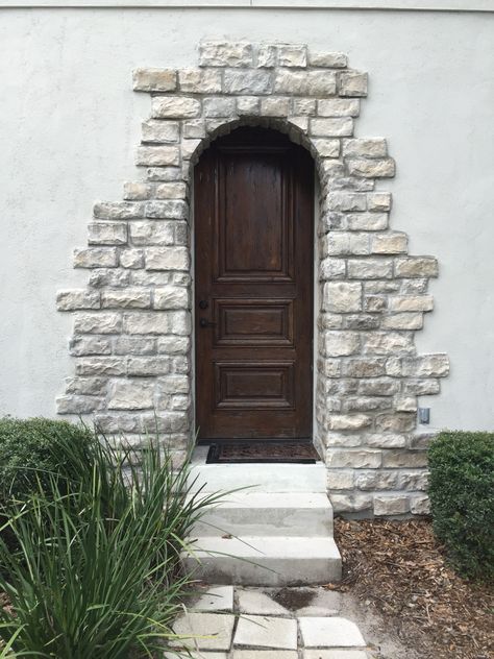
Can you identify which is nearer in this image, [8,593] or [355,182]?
[8,593]

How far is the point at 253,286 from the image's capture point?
404 centimetres

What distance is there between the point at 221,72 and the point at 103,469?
2.61m

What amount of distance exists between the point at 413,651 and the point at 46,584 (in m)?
1.69

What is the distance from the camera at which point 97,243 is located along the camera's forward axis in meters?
3.47

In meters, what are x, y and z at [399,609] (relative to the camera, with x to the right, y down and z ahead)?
(0.80, 1.47, 2.75)

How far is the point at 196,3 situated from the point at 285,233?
5.37 feet

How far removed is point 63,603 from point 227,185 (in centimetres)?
299

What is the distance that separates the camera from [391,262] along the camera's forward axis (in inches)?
138

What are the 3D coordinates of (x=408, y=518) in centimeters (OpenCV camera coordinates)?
(109, 128, 356)

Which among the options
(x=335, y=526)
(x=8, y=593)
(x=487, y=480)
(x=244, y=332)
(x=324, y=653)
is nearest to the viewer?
(x=8, y=593)

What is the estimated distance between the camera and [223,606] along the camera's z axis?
2.72 m

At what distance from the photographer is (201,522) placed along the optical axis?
10.6 ft

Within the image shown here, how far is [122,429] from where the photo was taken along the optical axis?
351 centimetres

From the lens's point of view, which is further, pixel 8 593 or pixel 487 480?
pixel 487 480

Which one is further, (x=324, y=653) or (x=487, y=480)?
(x=487, y=480)

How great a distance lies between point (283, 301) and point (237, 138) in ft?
4.23

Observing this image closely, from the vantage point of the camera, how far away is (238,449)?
12.8 feet

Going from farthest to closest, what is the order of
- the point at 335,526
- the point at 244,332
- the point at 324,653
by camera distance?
the point at 244,332, the point at 335,526, the point at 324,653

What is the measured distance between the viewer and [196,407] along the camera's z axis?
406cm

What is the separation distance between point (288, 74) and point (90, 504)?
2.90 m

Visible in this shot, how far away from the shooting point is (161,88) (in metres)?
3.44

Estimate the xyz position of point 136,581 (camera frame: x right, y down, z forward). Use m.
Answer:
(-0.46, 1.04, 2.16)
